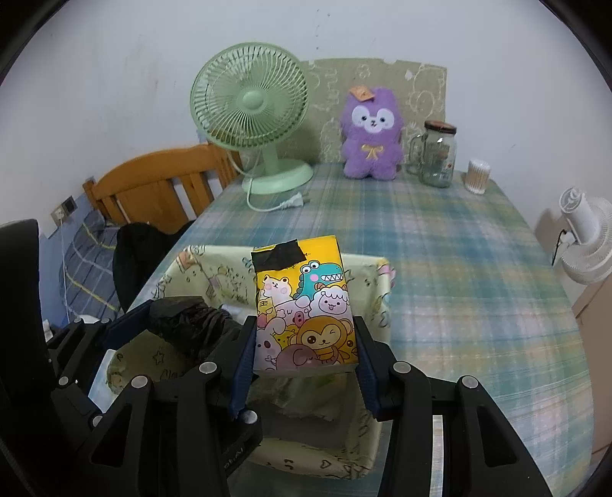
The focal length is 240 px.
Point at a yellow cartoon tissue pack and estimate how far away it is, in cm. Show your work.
Location: (305, 318)
Edge pixels: (257, 313), (349, 302)
Apparent size = √((349 − 257)² + (313 − 302)²) = 93 px
Actual size ≈ 4.5 cm
Depth = focal length × actual size ÷ apparent size = 240 × 4.5 ÷ 93 = 11.6 cm
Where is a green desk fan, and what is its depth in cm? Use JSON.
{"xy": [249, 94], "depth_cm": 30.9}
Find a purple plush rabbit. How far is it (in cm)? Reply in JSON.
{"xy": [373, 123], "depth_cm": 41.4}
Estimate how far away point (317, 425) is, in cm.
16.8
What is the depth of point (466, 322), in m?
0.220
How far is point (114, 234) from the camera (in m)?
0.778
